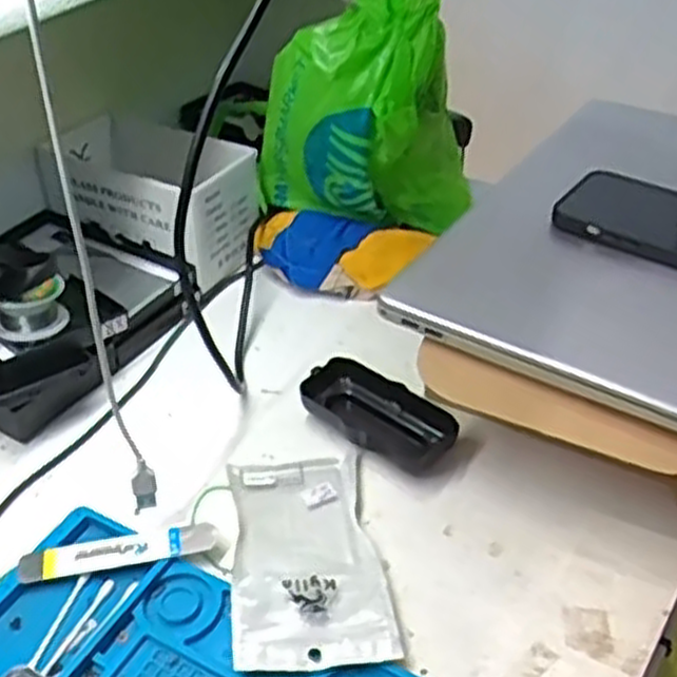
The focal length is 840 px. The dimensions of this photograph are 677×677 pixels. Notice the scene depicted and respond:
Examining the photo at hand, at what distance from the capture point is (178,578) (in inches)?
18.98

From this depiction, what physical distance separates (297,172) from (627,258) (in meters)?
0.301

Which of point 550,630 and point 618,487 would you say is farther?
point 618,487

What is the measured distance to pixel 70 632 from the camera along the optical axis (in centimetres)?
46.2

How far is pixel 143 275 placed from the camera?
28.64 inches

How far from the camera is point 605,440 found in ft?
1.557

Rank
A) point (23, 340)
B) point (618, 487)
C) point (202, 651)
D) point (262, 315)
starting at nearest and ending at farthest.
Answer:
point (202, 651) < point (618, 487) < point (23, 340) < point (262, 315)

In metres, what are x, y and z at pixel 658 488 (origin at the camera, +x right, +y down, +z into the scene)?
(0.192, 0.091, 0.513)

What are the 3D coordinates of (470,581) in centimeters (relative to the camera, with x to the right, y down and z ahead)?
(7.6, 14.0, 48.4)

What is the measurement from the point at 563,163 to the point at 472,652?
466 millimetres

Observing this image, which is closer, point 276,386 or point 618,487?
point 618,487

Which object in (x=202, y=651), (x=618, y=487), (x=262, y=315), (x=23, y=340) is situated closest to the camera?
(x=202, y=651)

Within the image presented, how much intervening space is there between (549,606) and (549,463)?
0.106 metres

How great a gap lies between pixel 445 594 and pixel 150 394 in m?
0.259

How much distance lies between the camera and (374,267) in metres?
0.728

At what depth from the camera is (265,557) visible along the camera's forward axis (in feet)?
1.602

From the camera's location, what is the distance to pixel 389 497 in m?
0.535

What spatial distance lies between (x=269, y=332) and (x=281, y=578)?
0.824 ft

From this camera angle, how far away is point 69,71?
31.30 inches

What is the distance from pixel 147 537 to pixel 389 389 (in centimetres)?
19.5

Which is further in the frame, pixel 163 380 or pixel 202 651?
pixel 163 380

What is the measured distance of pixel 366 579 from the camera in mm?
479

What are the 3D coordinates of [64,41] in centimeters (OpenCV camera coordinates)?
(-24.7, -26.8, 76.2)
